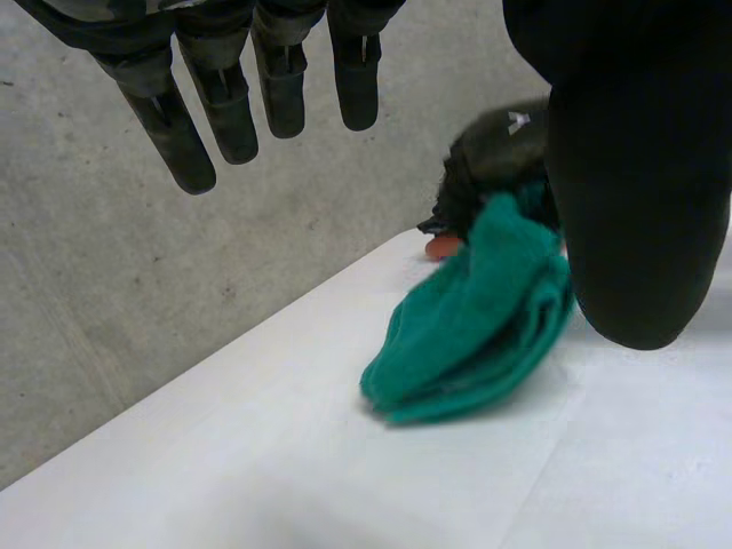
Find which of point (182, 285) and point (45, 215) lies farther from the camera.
Point (182, 285)
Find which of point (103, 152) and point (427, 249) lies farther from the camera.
Point (427, 249)
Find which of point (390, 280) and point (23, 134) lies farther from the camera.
Point (390, 280)
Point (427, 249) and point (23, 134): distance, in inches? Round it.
22 inches
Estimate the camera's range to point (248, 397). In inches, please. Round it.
20 inches
